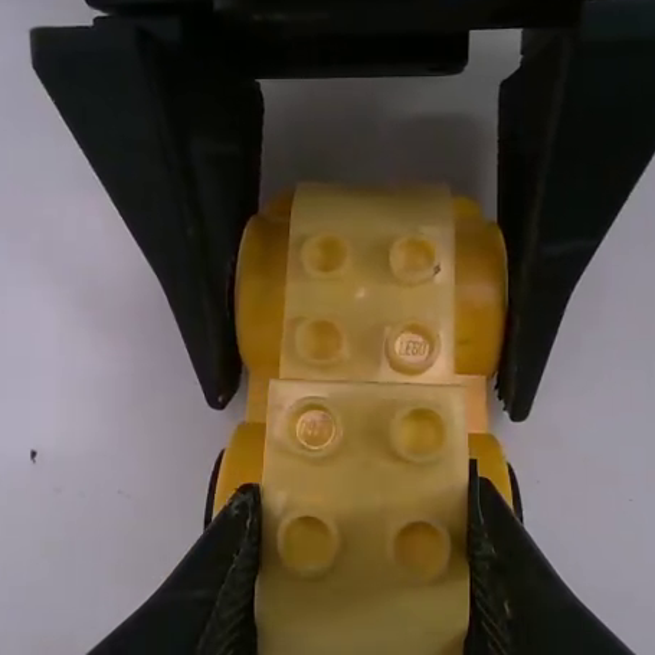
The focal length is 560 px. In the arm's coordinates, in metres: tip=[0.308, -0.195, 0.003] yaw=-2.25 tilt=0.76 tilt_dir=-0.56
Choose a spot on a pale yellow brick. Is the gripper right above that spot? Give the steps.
Pale yellow brick: pixel (367, 583)
Where the gripper would land: (362, 510)
Error right in the image ≈ 0.007 m
Error up in the image ≈ -0.005 m
Image right, in the arm's axes = (cos(yaw), sin(yaw)) = (cos(-2.25), sin(-2.25)) = (-0.628, -0.778)
Image up, in the arm's axes = (-sin(yaw), cos(yaw)) = (0.778, -0.628)
Move = error right · image right + error up · image up = 0.007 · (-0.628, -0.778) + (-0.005) · (0.778, -0.628) = (-0.008, -0.002) m
Goal = tip + move = (0.308, -0.195) + (-0.008, -0.002) = (0.300, -0.197) m
Length of the move = √((-0.008)² + (-0.002)²) = 0.008 m
Lined up (within 0.02 m)? 0.008 < 0.02, so yes
